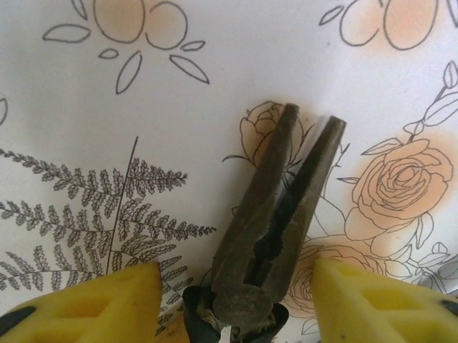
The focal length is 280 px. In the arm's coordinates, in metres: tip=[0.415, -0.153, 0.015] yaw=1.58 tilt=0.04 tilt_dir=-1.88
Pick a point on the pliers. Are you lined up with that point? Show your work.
Pliers: pixel (283, 214)
Spot straight below the gripper: (236, 273)
Error right in the image: about 0.012 m
Error up in the image: about 0.030 m
Image right, in the arm's axes = (cos(yaw), sin(yaw)) = (cos(1.58), sin(1.58)) = (-0.009, 1.000)
Image up, in the arm's axes = (-sin(yaw), cos(yaw)) = (-1.000, -0.009)
Move = error right * image right + error up * image up = 0.012 * (-0.009, 1.000) + 0.030 * (-1.000, -0.009) = (-0.030, 0.012) m
New position = tip + move = (0.415, -0.153) + (-0.030, 0.012) = (0.385, -0.141) m
Distance to move = sqrt((-0.030)^2 + 0.012^2) = 0.032 m
Lined up (within 0.02 m)? 0.032 >= 0.02, so no
